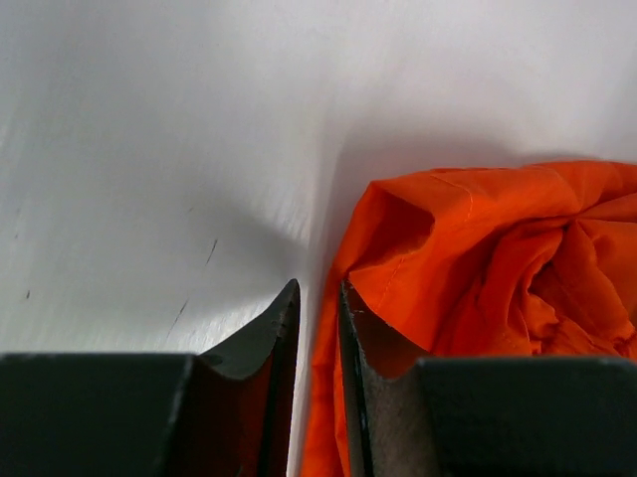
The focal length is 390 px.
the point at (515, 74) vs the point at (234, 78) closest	The point at (234, 78).
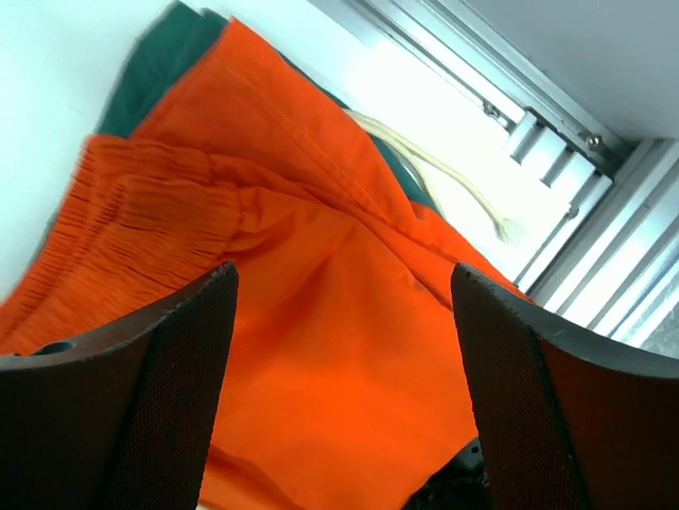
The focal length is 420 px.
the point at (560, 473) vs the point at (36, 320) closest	The point at (560, 473).
